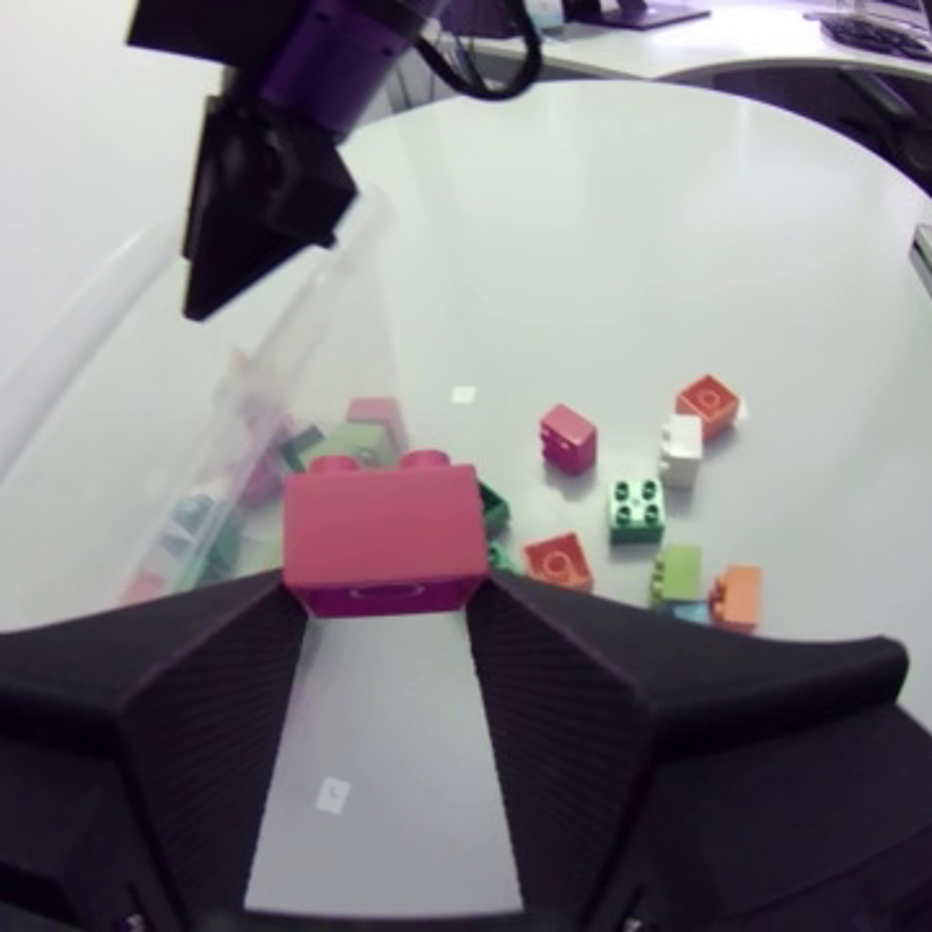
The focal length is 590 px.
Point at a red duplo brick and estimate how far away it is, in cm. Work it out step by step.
Pixel: (387, 529)
Opposite edges: (283, 541), (483, 530)
Size in pixels = √((483 - 283)² + (541 - 530)²) = 200 px
True size ≈ 3.4 cm
Distance = focal length · true size / size in pixels = 590 · 3.4 / 200 = 10.0 cm
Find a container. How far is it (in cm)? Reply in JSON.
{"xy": [138, 363], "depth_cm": 36.1}
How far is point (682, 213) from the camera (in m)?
0.51
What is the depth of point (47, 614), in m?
0.29
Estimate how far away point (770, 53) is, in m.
0.82
